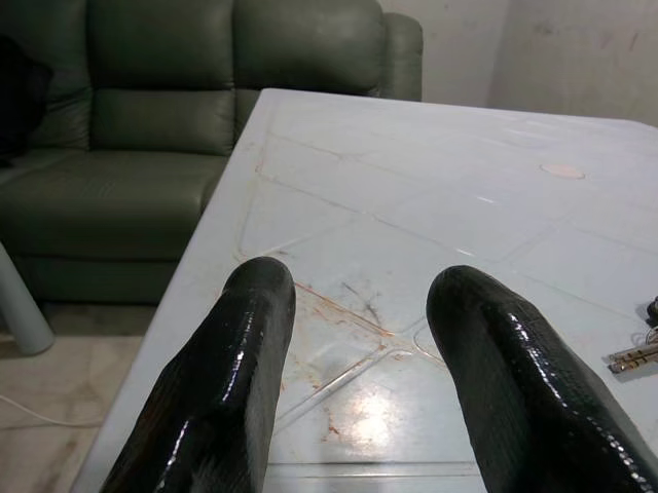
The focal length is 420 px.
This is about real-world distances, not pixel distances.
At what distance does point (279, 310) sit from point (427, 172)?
40.1 centimetres

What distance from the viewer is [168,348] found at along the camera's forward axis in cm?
19.8

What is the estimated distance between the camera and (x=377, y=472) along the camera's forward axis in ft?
0.51

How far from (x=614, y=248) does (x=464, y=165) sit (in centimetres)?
19.7

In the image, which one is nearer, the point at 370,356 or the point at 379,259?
the point at 370,356

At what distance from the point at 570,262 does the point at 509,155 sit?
0.28 m

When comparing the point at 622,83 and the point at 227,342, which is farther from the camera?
the point at 622,83

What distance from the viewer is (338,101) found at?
0.77 metres

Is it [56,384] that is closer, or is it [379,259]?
[379,259]

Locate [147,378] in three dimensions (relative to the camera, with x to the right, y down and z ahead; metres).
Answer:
(-0.081, 0.059, 0.181)

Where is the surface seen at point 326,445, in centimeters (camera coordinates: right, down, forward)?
(-0.2, 8.0, 16.3)

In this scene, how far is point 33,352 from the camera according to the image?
40.87 inches

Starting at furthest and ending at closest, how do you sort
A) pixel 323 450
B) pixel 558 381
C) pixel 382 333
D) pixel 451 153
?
pixel 451 153 → pixel 382 333 → pixel 323 450 → pixel 558 381

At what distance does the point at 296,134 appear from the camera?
55.3cm

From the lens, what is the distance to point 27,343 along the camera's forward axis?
1.03 meters

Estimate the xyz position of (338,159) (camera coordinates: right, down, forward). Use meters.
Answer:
(0.007, -0.097, 0.472)

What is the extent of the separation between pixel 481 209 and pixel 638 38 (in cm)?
95.7

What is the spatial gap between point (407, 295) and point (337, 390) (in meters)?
0.09

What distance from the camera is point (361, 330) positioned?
22.4cm

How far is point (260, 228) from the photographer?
1.032 ft

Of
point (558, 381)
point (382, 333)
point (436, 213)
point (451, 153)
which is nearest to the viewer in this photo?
point (558, 381)

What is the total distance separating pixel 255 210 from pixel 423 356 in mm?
192

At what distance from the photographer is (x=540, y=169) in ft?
1.63
